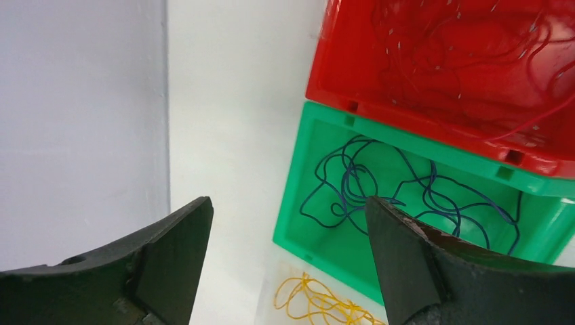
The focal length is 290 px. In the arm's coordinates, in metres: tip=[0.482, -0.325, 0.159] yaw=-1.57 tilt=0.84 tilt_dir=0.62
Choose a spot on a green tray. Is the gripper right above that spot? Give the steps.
Green tray: pixel (334, 248)
Spot straight below the gripper: (371, 154)
Gap right in the picture ≈ -0.010 m
Gap up in the picture ≈ -0.071 m
Picture right, in the arm's axes = (cos(yaw), sin(yaw)) = (cos(-1.57), sin(-1.57)) = (0.001, -1.000)
Picture up, in the arm's axes = (-sin(yaw), cos(yaw)) = (1.000, 0.001)
Move = gap right × picture right + gap up × picture up = -0.010 × (0.001, -1.000) + (-0.071) × (1.000, 0.001) = (-0.071, 0.010) m
Target = tip + move = (0.482, -0.325) + (-0.071, 0.010) = (0.411, -0.315) m
Length of the move = √((-0.071)² + 0.010²) = 0.072 m
Lined up (within 0.02 m)? 0.072 ≥ 0.02, so no
